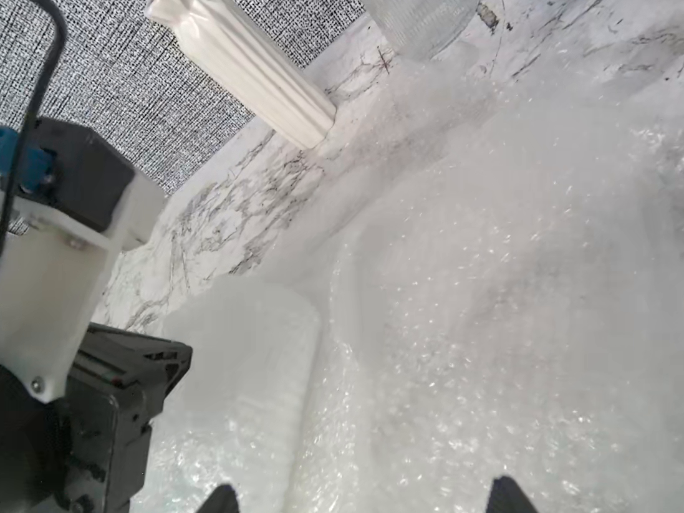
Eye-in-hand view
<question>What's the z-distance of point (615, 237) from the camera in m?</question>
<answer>around 0.223 meters</answer>
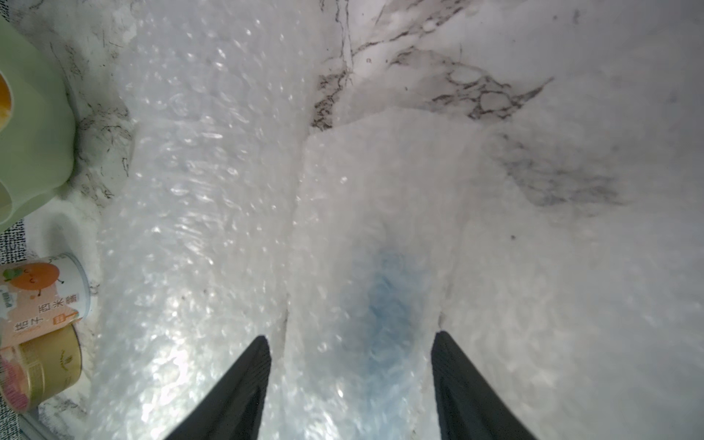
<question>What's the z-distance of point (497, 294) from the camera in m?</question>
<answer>around 0.129 meters</answer>
